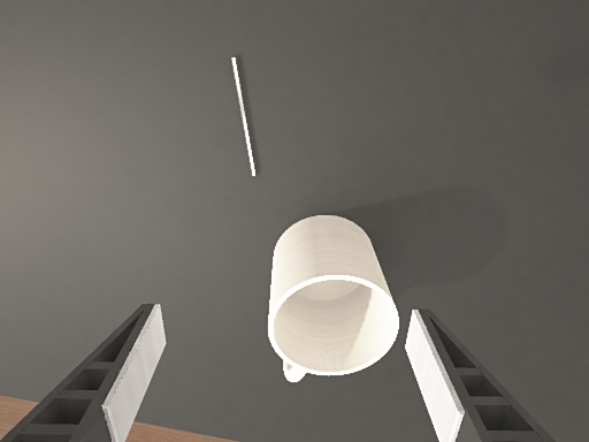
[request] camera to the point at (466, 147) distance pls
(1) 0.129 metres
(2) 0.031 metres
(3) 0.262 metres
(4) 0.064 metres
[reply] (3)
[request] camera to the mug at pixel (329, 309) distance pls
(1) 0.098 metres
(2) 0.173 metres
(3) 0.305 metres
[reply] (3)
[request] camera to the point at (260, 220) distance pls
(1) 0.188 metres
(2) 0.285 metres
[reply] (2)
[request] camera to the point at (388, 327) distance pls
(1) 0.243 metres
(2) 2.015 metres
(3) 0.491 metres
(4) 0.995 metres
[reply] (1)
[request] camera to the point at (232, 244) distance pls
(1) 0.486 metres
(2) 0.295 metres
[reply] (2)
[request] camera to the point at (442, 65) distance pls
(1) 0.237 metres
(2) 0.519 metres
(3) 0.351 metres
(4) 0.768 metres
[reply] (1)
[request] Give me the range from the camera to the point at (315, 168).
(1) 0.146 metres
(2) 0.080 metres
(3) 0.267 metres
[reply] (3)
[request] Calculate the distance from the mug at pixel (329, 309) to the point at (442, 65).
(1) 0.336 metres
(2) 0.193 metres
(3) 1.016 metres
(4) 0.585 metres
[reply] (2)
